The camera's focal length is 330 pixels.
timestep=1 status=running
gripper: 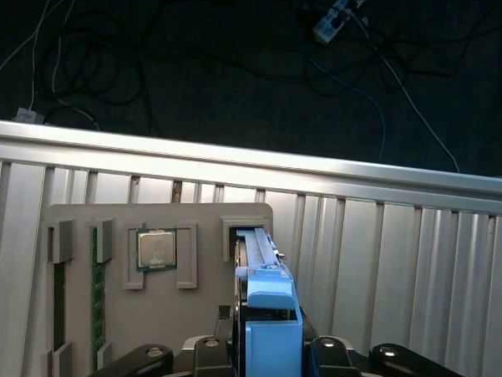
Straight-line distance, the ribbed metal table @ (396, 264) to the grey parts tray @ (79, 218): 0.305m.
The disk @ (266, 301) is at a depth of 0.121m.
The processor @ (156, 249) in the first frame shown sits 0.292m from the camera.
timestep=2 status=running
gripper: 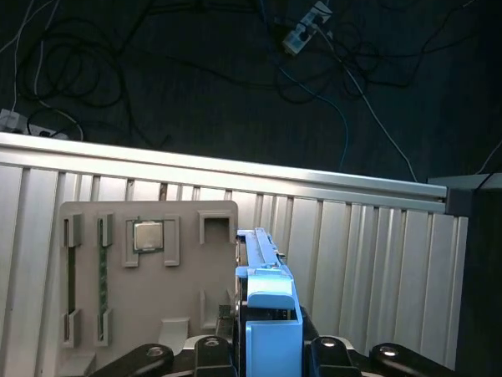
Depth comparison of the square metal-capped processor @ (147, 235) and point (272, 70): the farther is point (272, 70).
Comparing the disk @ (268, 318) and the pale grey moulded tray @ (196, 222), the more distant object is the pale grey moulded tray.
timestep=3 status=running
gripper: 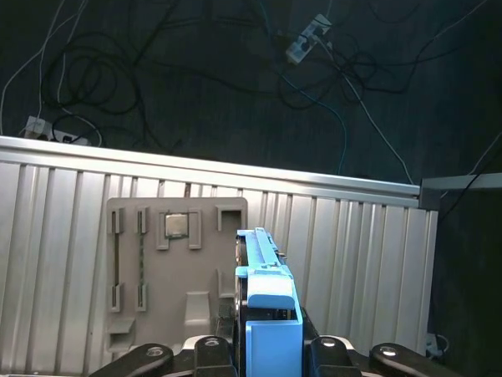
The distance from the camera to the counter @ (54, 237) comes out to 0.473m.
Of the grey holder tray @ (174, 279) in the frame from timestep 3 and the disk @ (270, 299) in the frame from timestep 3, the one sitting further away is the grey holder tray.
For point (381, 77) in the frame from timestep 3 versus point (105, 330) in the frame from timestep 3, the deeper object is point (381, 77) in the frame from timestep 3.
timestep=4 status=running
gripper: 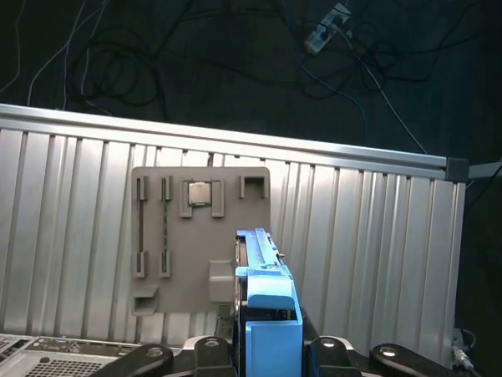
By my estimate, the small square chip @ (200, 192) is 0.488m from the camera.
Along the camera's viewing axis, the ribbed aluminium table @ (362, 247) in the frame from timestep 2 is 0.439m out.
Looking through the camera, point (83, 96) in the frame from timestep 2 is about 1.186m away.
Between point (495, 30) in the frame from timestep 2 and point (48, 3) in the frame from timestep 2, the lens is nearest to point (48, 3) in the frame from timestep 2.
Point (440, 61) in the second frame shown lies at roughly 1.389m from the camera.
